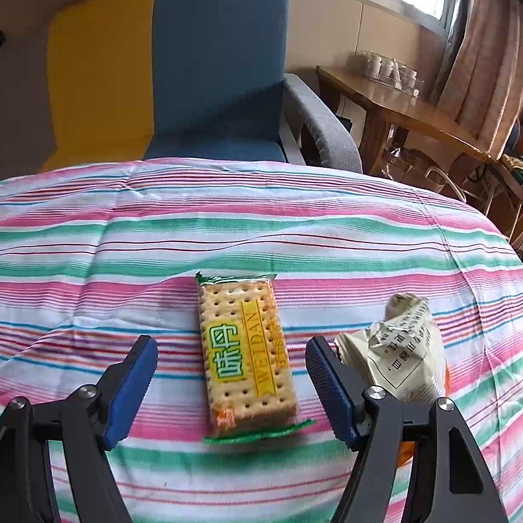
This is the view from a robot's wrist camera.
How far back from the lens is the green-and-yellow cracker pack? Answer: Roughly 13.8 cm.
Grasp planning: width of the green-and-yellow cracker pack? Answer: Roughly 4.6 cm.
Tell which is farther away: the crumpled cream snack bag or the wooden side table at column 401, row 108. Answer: The wooden side table is farther.
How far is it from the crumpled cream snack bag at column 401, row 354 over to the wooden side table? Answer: About 70.3 cm apart.
